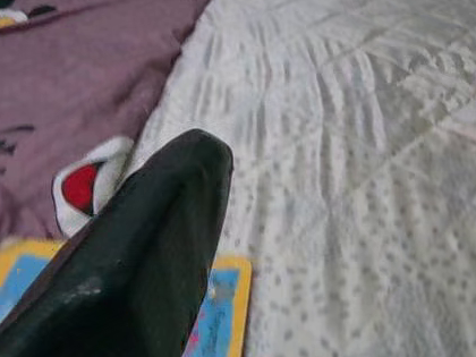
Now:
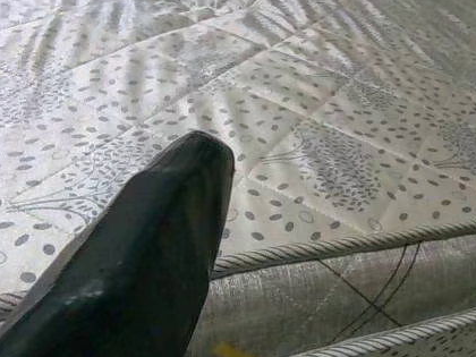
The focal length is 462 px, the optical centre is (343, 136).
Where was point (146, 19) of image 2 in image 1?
[395, 128]
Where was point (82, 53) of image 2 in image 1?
[353, 174]
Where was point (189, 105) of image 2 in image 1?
[456, 240]
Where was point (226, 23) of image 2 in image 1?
[463, 127]
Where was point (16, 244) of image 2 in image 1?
out of view
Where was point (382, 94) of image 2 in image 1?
out of view
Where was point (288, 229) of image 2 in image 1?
out of view
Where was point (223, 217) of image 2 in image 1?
on the gripper
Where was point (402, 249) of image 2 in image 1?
out of view
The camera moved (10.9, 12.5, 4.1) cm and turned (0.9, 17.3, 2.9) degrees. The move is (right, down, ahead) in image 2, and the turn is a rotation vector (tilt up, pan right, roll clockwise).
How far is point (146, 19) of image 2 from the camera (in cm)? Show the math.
Same point in image 1: (395, 128)
Lens distortion: small
Corrected for the turn = (395, 128) rotated by (-0.9, -17.3, -2.9) degrees = (254, 136)
Disparity in y = 136 - 19 = 117 px
Pixels from centre = 136 - 136 = 0 px
Depth = (focal length · move down - pixels from centre · move ahead) / disparity = (462 · 12.5 - 0 · 4.1) / 117 = (5775 - 0) / 117 = 5775 / 117 = 49.4 cm
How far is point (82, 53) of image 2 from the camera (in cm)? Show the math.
Same point in image 1: (353, 174)
Lens distortion: small
Corrected for the turn = (353, 174) rotated by (-0.9, -17.3, -2.9) degrees = (212, 186)
Disparity in y = 186 - 53 = 133 px
Pixels from centre = 186 - 136 = 50 px
Depth = (focal length · move down - pixels from centre · move ahead) / disparity = (462 · 12.5 - 50 · 4.1) / 133 = (5775 - 205) / 133 = 5570 / 133 = 41.9 cm
